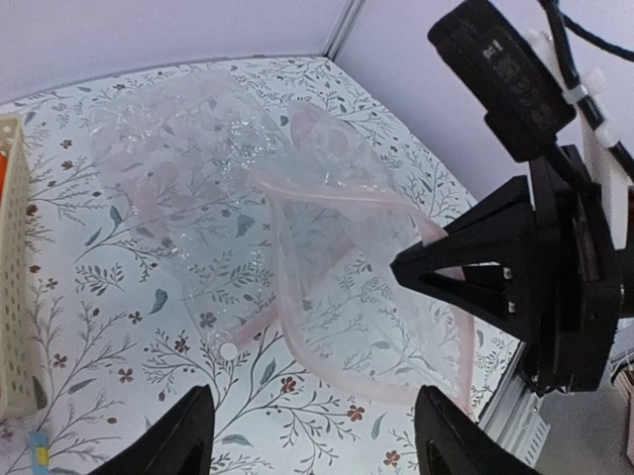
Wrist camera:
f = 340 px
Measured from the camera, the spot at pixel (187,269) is 32.0 centimeters away.
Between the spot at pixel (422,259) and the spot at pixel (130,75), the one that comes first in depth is the spot at pixel (422,259).
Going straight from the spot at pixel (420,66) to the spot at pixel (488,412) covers 66.2 centimeters.
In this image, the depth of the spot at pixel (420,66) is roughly 65.0 centimeters.
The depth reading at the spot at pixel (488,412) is 34.5 centimeters.
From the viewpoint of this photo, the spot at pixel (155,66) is 49.1 centimeters away.
